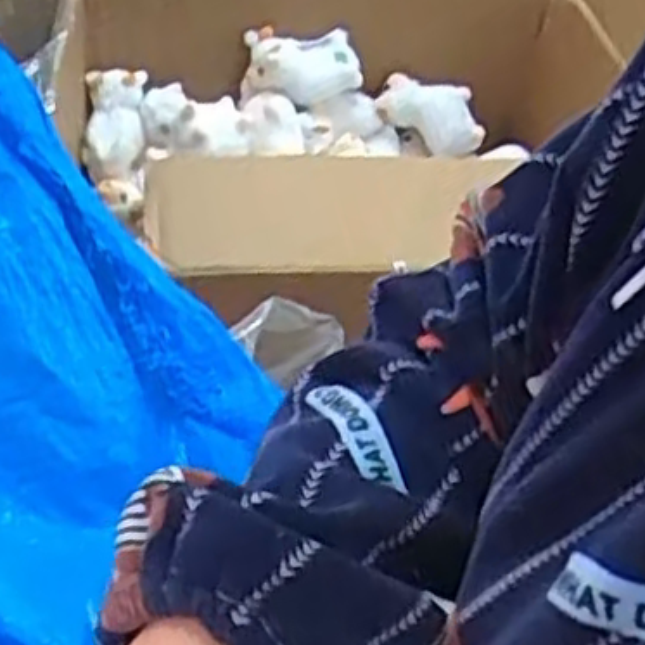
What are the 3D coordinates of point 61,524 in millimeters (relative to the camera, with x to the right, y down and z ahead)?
(-127, 98, 511)

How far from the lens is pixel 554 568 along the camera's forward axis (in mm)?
274

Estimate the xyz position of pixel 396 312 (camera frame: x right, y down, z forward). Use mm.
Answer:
(27, -4, 404)

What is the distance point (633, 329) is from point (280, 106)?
99.1 cm

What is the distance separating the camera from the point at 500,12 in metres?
1.267

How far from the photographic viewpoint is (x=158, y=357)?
56.2 centimetres

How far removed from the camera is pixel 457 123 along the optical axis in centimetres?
127.7

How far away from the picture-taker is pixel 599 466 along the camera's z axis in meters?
0.268

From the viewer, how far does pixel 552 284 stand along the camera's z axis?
31.4 centimetres

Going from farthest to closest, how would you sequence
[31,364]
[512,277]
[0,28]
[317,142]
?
[317,142] → [0,28] → [31,364] → [512,277]

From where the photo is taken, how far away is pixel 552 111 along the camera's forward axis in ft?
4.188

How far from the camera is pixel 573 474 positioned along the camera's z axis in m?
0.276

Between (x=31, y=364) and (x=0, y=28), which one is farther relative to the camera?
(x=0, y=28)

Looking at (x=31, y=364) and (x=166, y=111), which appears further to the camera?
(x=166, y=111)

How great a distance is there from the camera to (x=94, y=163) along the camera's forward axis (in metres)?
1.188

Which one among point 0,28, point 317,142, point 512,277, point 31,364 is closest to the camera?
point 512,277

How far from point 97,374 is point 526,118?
0.860 m

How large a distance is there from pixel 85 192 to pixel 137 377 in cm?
10.1

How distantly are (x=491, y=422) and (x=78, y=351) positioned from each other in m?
0.255

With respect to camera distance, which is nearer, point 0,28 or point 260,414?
point 260,414

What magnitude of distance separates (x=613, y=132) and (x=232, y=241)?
2.319 ft

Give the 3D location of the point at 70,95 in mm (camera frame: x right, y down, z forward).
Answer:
(-286, -256, 1214)

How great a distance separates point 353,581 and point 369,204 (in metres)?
0.778
